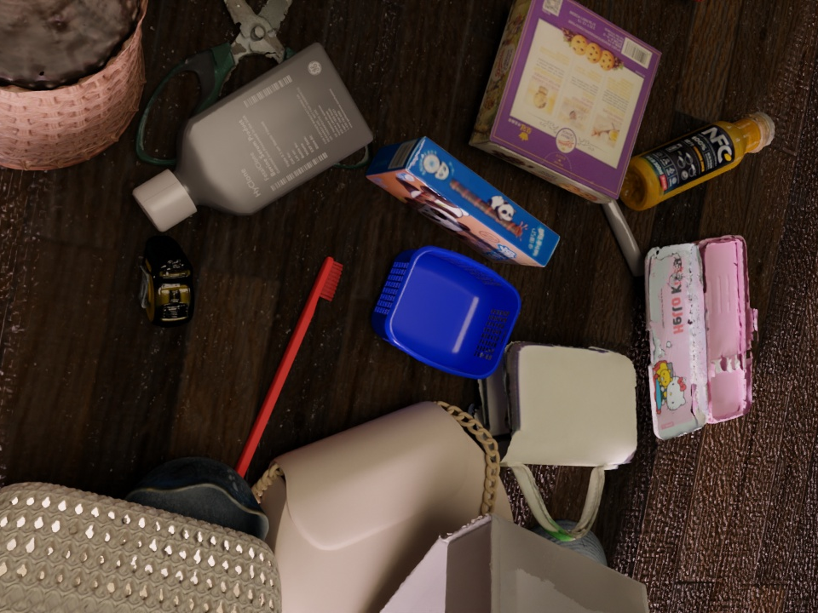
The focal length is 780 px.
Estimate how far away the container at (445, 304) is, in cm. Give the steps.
Edges: (382, 287), (509, 340)
Actual span ≈ 11.9 cm
Apparent span = √((509 - 382)² + (340 - 287)²) = 138 px
Distance from the camera = focal length × actual span / apparent span = 780 × 11.9 / 138 = 67.3 cm
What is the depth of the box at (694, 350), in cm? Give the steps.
Edges: (684, 243), (691, 432)
Actual span ≈ 20.0 cm
Apparent span = √((691 - 684)² + (432 - 243)²) = 189 px
Distance from the camera = focal length × actual span / apparent span = 780 × 20.0 / 189 = 82.5 cm
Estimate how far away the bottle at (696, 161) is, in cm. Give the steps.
Edges: (619, 197), (774, 123)
Actual span ≈ 17.5 cm
Apparent span = √((774 - 619)² + (197 - 123)²) = 172 px
Distance from the camera = focal length × actual span / apparent span = 780 × 17.5 / 172 = 79.4 cm
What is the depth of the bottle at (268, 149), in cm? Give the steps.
Edges: (143, 211), (347, 88)
Actual span ≈ 17.8 cm
Apparent span = √((347 - 143)² + (211 - 88)²) = 238 px
Distance from the camera = focal length × actual span / apparent span = 780 × 17.8 / 238 = 58.3 cm
